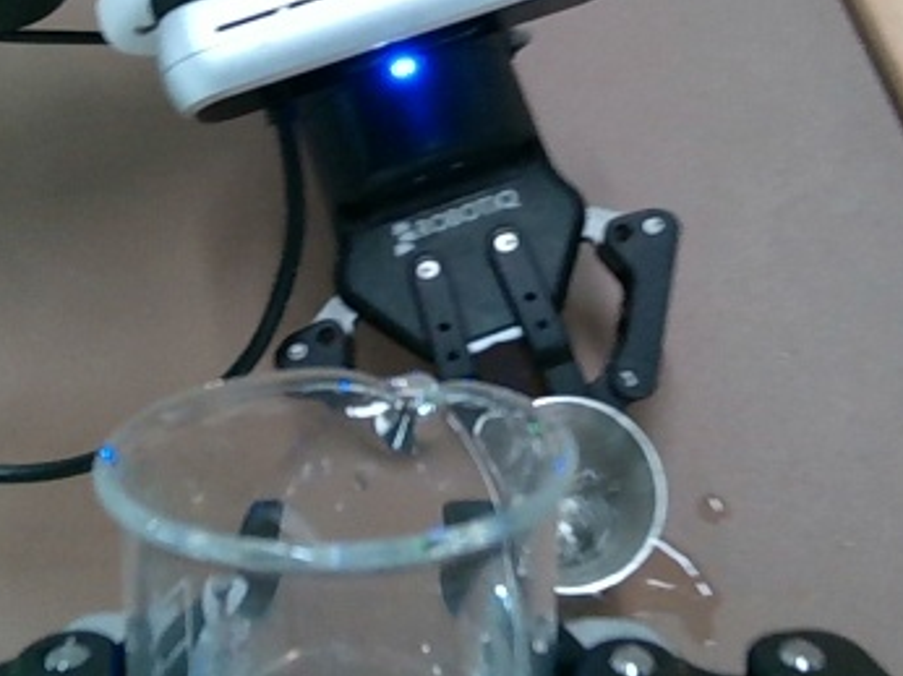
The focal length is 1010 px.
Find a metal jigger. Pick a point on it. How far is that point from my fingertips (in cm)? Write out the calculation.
Where the fingertips would meet: at (378, 570), depth ≈ 16.4 cm
Metal jigger: at (614, 505), depth ≈ 25.9 cm
Ahead = object depth − fingertip depth = 25.9 − 16.4 = 9.5 cm
Right of the fingertips ≈ 5.4 cm
Down from the fingertips ≈ 1.8 cm
Total distance = √(ahead² + right² + down²) = √(9.5² + 5.4² + 1.8²) = 11.1 cm
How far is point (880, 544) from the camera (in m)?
0.33
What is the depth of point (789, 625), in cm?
33.3
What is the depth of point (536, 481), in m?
0.14
